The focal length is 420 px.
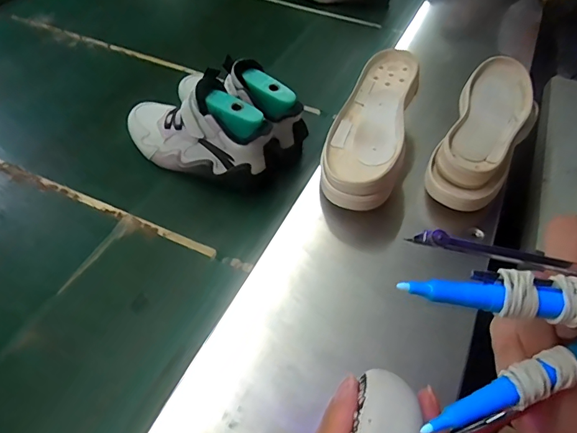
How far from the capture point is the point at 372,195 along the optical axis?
483mm

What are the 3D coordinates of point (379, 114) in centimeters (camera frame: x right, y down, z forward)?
(11.8, -13.1, 54.2)

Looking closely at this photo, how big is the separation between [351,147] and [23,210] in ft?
1.371

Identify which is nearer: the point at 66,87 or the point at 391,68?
the point at 391,68

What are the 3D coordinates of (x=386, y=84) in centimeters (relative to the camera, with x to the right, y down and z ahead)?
(13.5, -18.1, 57.5)

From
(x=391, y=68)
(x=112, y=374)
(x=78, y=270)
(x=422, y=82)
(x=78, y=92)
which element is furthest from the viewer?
(x=422, y=82)

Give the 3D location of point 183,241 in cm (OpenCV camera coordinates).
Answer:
(-12.7, 3.0, 52.3)

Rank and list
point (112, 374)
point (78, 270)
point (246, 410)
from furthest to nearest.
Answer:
point (78, 270), point (112, 374), point (246, 410)

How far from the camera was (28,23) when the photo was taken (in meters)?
0.822

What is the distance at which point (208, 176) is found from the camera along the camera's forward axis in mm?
571

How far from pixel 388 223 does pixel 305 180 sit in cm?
14.9

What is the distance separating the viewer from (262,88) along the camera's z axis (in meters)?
0.541

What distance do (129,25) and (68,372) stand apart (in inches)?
30.24

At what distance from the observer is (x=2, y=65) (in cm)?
73.6

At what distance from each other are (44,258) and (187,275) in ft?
0.566

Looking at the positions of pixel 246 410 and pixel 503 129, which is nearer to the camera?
pixel 246 410

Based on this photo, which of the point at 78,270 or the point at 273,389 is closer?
the point at 273,389

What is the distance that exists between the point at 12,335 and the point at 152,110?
32.6 cm

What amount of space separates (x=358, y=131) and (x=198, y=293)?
0.906 ft

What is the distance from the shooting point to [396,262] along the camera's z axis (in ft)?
1.544

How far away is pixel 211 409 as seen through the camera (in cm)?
37.8

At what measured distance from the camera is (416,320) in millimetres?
418

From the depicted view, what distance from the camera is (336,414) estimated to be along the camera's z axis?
6.44 inches
